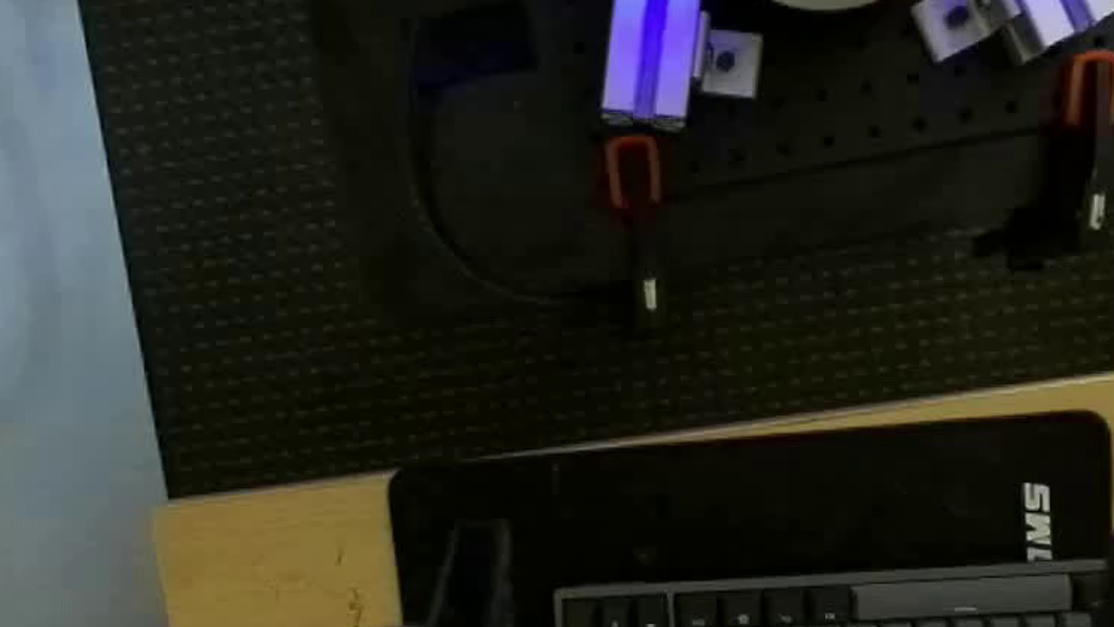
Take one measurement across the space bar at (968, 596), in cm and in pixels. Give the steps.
True size ≈ 11.6 cm
Opposite edges: (857, 602), (1070, 591)
Apparent size = √((1070 − 857)² + (602 − 591)²) = 213 px
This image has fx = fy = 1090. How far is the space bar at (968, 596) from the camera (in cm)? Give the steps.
Depth = focal length × true size / apparent size = 1090 × 11.6 / 213 = 59.4 cm
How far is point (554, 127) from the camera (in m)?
0.63
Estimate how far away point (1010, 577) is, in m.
0.60
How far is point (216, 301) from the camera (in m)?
1.45
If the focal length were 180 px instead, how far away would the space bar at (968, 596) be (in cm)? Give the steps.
Depth = focal length × true size / apparent size = 180 × 11.6 / 213 = 9.8 cm
